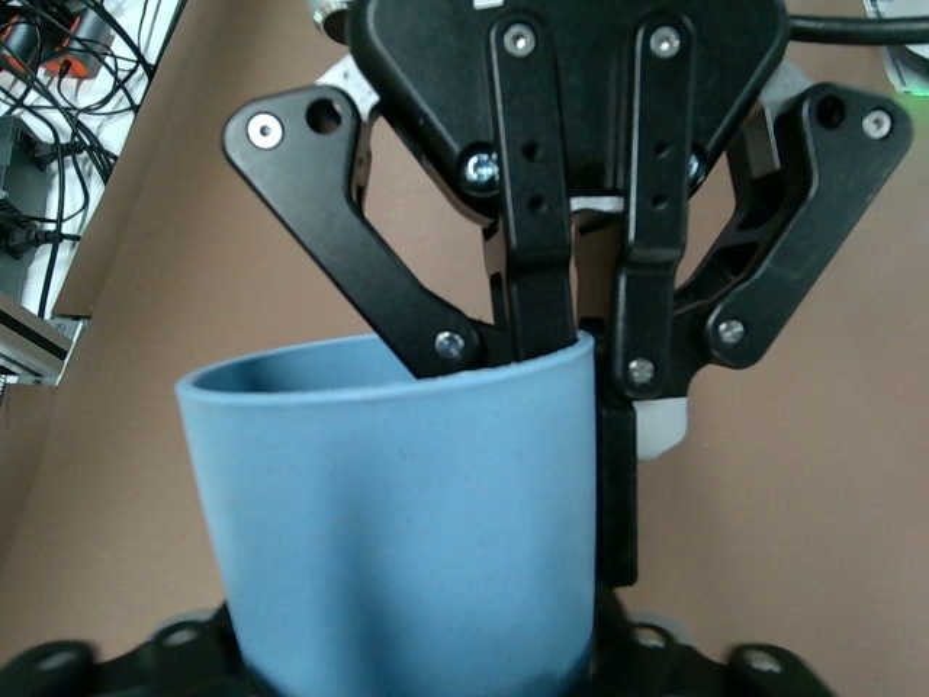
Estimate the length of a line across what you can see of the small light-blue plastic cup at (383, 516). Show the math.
True size ~ 6.8 cm
Edge pixels: (206, 517), (593, 515)
Size in the image = sqrt((593 - 206)**2 + (517 - 515)**2) = 387 px
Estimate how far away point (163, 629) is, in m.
0.110
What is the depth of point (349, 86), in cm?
10.8
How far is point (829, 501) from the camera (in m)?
0.474
